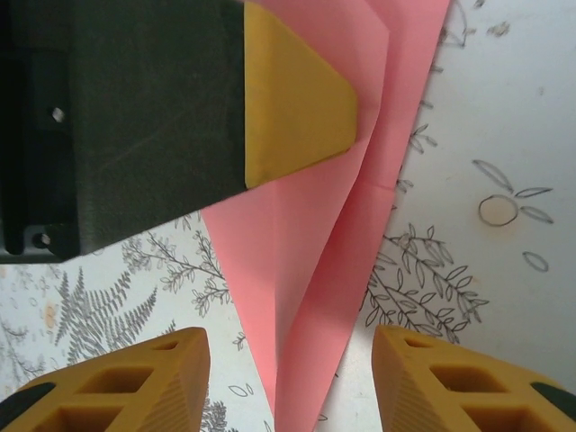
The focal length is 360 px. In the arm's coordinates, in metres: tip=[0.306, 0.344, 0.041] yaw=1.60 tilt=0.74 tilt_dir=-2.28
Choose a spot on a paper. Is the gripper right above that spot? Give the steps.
Paper: at (297, 240)
Spot straight below the gripper: (332, 322)
Offset right in the picture ~ -0.011 m
Offset up in the picture ~ 0.026 m
Picture right, in the arm's axes = (cos(yaw), sin(yaw)) = (cos(1.60), sin(1.60)) = (-0.029, 1.000)
Picture up, in the arm's axes = (-sin(yaw), cos(yaw)) = (-1.000, -0.029)
Move = offset right * picture right + offset up * picture up = -0.011 * (-0.029, 1.000) + 0.026 * (-1.000, -0.029) = (-0.026, -0.012) m
Goal = tip + move = (0.306, 0.344) + (-0.026, -0.012) = (0.280, 0.332) m
Length of the move = sqrt((-0.026)**2 + (-0.012)**2) = 0.029 m
Lined up (within 0.02 m)? 0.029 >= 0.02, so no
